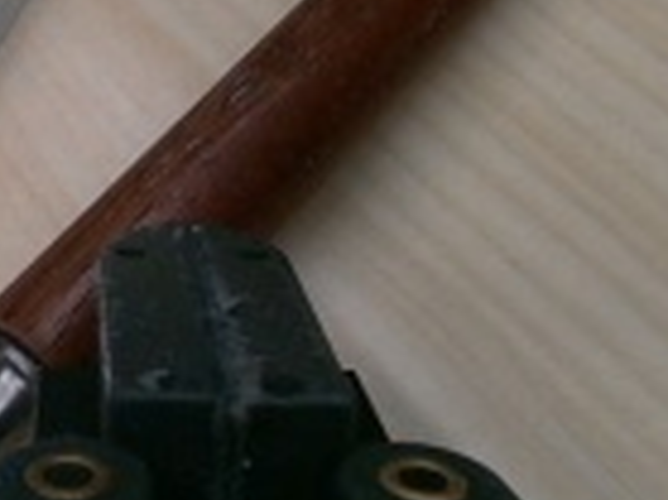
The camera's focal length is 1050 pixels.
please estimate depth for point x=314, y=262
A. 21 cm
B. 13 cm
B
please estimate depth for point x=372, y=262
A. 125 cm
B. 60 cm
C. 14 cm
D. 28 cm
C
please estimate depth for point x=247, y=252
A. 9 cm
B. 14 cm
A
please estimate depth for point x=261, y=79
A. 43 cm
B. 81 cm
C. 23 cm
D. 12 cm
D
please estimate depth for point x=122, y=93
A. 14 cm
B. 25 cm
A
